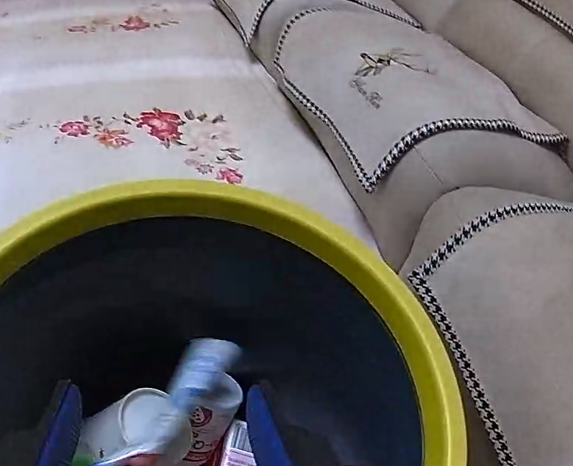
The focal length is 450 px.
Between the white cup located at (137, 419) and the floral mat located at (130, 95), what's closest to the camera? Of the white cup located at (137, 419) and the floral mat located at (130, 95), the camera is closer to the white cup.
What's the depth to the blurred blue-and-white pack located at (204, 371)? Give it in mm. The blurred blue-and-white pack located at (204, 371) has a depth from the camera of 276 mm.
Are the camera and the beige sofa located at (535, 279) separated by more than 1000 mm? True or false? false
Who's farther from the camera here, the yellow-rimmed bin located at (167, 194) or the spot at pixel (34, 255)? Of the pair the yellow-rimmed bin located at (167, 194) and the spot at pixel (34, 255), the one farther out is the yellow-rimmed bin located at (167, 194).
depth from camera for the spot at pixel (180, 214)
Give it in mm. From the viewpoint of this photo, the spot at pixel (180, 214) is 219 mm away.
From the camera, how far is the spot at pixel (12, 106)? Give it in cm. The spot at pixel (12, 106) is at a depth of 100.3 cm.
